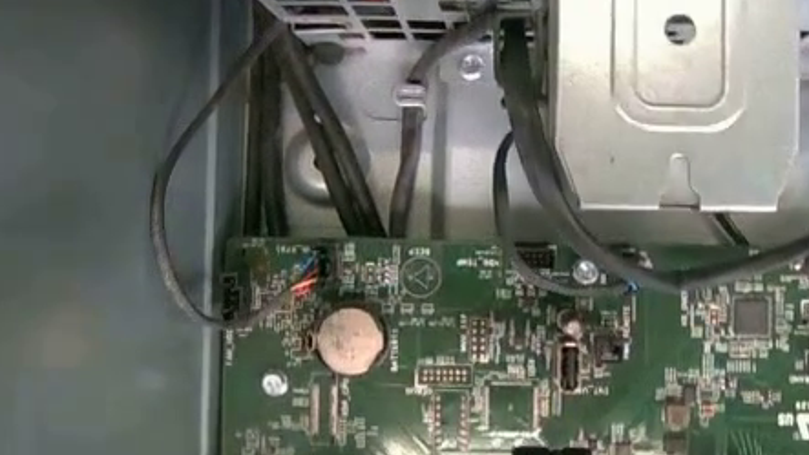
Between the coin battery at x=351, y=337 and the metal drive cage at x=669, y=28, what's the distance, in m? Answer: About 0.129m.
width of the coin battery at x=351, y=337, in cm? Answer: About 2.0cm.
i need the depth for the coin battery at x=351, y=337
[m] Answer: 0.215m from the camera.
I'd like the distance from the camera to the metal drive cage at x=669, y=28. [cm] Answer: Its depth is about 14.4cm.
